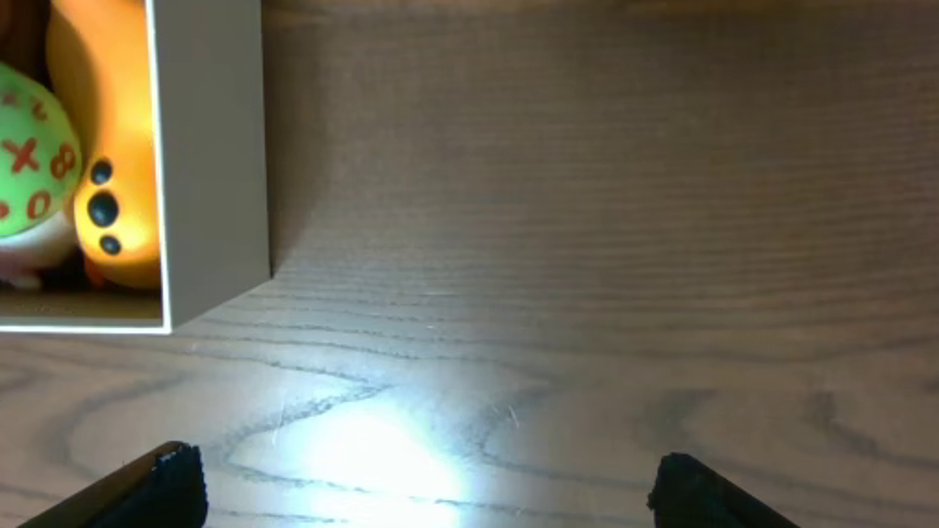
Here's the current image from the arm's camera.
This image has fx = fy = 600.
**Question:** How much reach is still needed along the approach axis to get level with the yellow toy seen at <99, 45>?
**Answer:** 17.8 cm

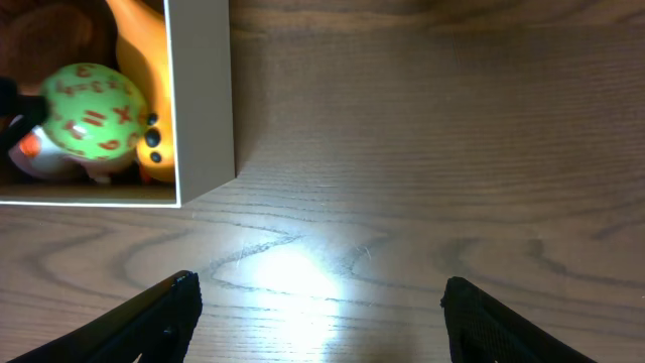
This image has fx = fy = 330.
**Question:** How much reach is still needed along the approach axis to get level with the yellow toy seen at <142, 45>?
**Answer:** 17.8 cm

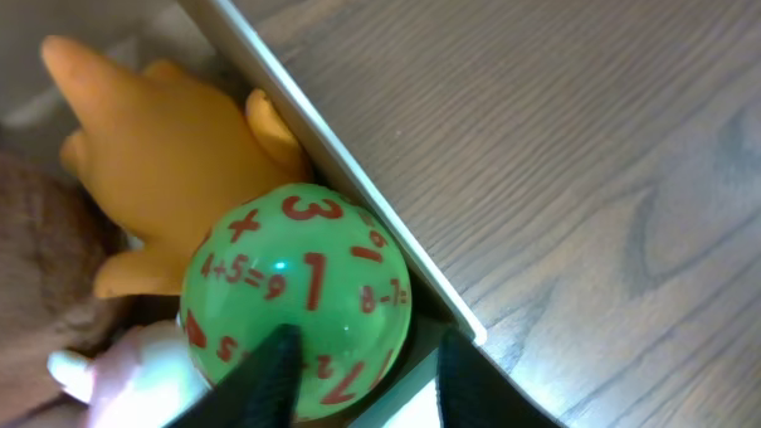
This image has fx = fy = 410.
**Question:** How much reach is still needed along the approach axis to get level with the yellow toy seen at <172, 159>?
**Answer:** 5.9 cm

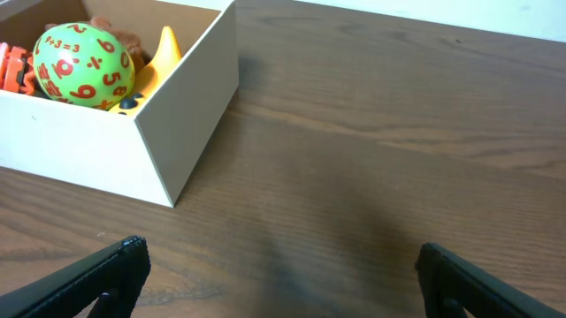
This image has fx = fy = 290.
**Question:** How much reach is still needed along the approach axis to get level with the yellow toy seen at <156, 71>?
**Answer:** 20.0 cm

